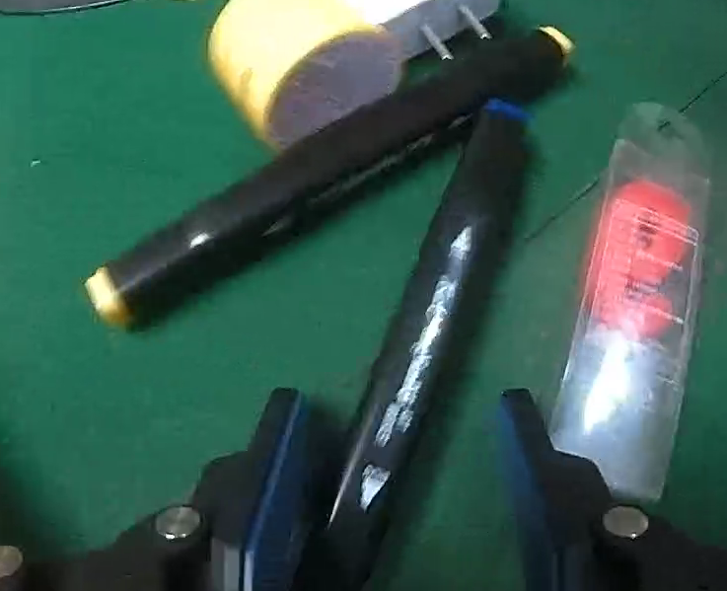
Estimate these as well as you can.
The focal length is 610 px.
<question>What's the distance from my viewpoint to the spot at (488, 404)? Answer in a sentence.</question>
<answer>The spot at (488, 404) appears at a camera distance of 5.2 inches.</answer>
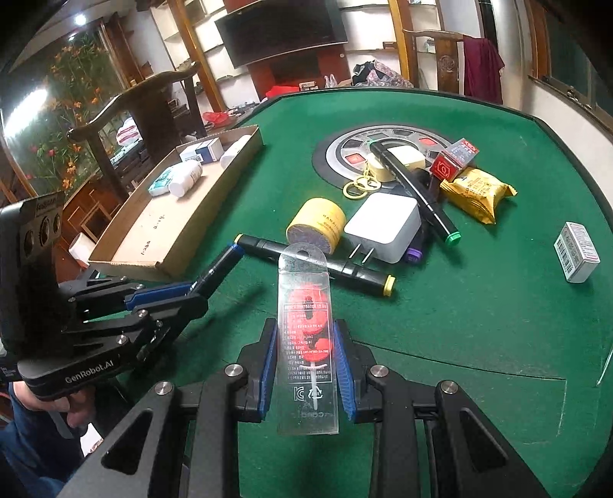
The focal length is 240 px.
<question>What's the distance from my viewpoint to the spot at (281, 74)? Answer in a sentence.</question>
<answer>The spot at (281, 74) appears at a camera distance of 72.1 inches.</answer>
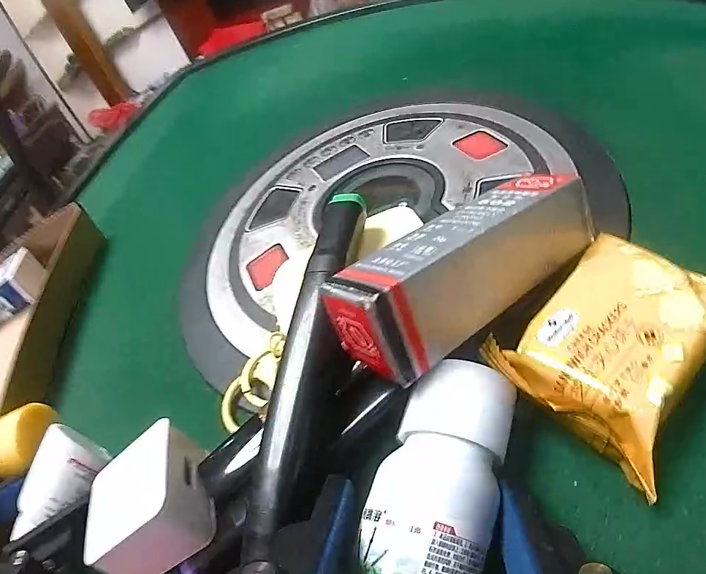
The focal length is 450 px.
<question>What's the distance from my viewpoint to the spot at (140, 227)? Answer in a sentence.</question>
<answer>The spot at (140, 227) appears at a camera distance of 12.8 inches.</answer>
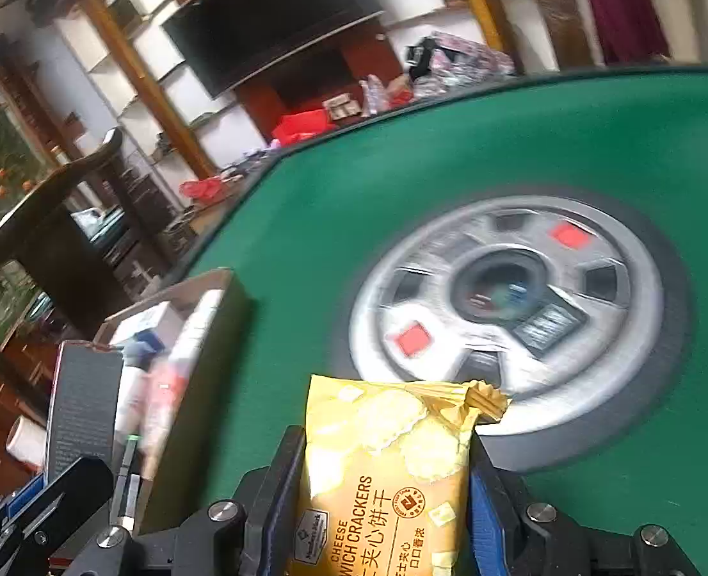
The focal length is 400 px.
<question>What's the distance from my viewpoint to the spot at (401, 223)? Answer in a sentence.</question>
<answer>The spot at (401, 223) appears at a camera distance of 13.1 inches.</answer>
